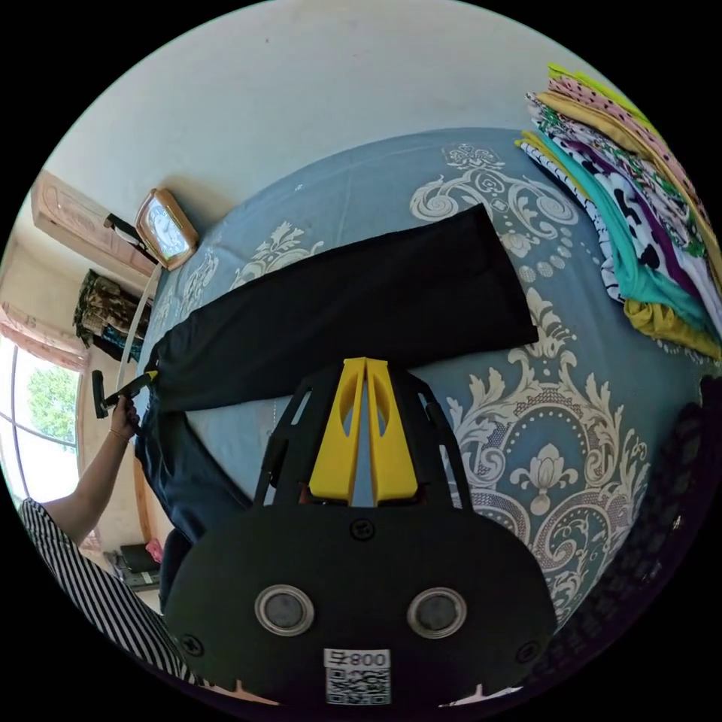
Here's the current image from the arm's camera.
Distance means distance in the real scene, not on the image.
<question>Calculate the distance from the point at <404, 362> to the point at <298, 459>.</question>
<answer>13.2 centimetres</answer>
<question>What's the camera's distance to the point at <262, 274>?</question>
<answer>31.0 centimetres</answer>
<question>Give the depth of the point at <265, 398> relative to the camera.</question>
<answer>23.6 centimetres</answer>
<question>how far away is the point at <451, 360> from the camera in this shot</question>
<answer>16.2 centimetres</answer>
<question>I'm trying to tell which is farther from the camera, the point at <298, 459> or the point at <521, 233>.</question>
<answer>The point at <521, 233></answer>
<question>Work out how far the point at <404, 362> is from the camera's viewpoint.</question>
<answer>17.9 centimetres</answer>
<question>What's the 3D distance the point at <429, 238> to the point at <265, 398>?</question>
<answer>26.2 centimetres</answer>
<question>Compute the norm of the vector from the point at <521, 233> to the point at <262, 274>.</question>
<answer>36.7 centimetres</answer>
